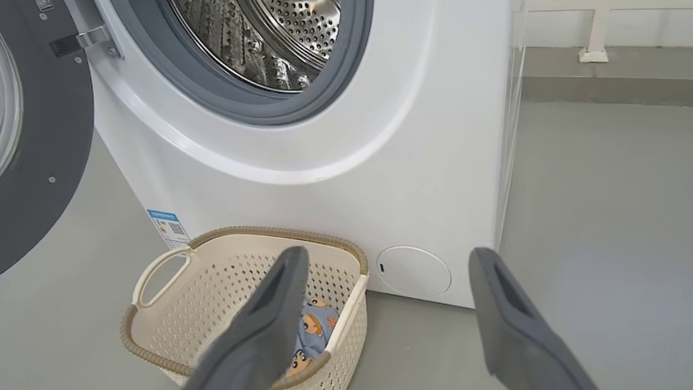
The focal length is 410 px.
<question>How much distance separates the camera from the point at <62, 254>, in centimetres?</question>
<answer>About 86.4 cm.</answer>
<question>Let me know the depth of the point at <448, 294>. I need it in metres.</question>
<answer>The depth is 0.548 m.</answer>
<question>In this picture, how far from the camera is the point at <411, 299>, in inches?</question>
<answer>Close to 24.0 in.</answer>
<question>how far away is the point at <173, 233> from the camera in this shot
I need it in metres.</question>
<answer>That's 0.719 m.</answer>
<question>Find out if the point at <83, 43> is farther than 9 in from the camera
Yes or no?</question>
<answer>yes</answer>
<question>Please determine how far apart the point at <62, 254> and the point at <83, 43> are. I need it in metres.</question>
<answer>My estimate is 0.551 m.</answer>
